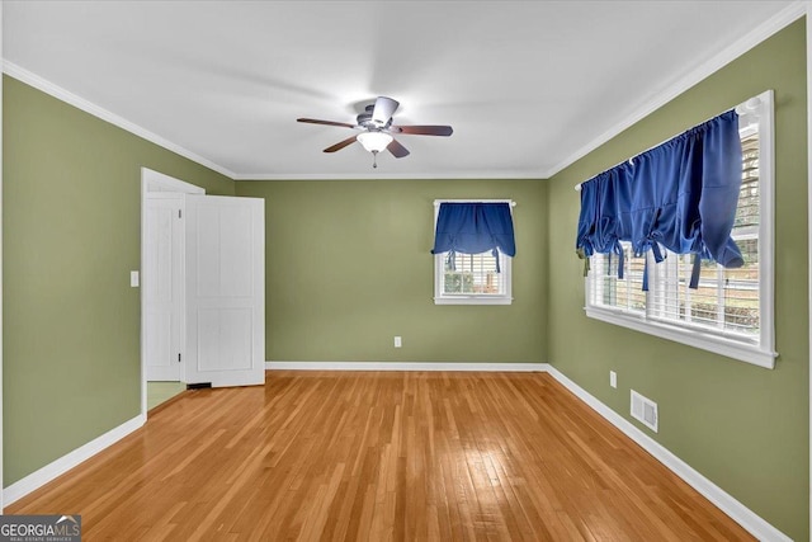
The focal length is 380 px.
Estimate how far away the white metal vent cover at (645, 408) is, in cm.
289.6
